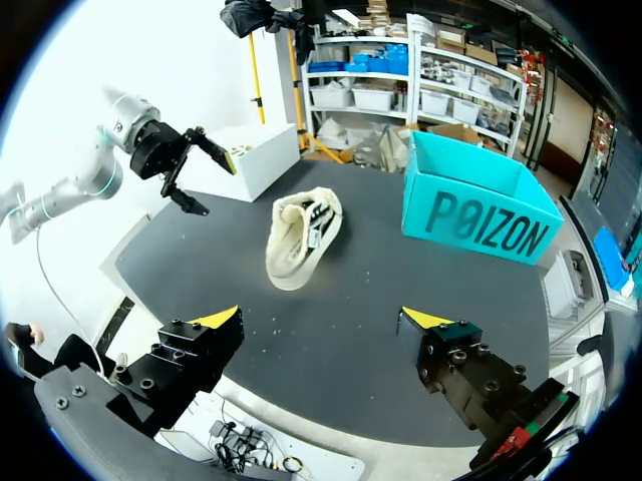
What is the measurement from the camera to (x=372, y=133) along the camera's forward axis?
2.195 meters

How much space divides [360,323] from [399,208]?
314 mm

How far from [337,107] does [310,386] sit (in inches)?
96.31

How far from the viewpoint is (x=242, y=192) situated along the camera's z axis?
22.11 inches

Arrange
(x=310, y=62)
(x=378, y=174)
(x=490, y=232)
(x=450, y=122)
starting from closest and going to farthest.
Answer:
(x=490, y=232) < (x=378, y=174) < (x=450, y=122) < (x=310, y=62)

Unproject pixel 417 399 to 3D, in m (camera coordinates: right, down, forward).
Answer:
(0.137, 0.231, 0.215)

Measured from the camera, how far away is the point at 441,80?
1.364 metres

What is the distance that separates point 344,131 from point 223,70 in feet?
5.216

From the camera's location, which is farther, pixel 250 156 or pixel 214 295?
pixel 250 156

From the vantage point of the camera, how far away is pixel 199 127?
0.261 metres

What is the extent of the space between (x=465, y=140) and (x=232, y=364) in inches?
80.12

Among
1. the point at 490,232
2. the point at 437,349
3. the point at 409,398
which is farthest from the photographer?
the point at 490,232

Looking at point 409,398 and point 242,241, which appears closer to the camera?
point 409,398

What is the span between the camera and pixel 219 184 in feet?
1.902

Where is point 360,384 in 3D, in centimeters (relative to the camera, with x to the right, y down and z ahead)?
(5.5, 20.8, 24.6)

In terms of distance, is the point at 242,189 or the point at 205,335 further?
the point at 242,189

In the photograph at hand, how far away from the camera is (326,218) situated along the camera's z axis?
0.419 meters

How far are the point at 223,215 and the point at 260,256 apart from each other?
20.9cm

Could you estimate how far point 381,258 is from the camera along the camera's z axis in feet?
1.326

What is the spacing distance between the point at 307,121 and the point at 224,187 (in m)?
2.182

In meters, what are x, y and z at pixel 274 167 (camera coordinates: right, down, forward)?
(-0.149, -0.220, 0.624)

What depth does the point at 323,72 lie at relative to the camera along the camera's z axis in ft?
5.946

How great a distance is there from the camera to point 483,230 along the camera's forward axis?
34.8 cm
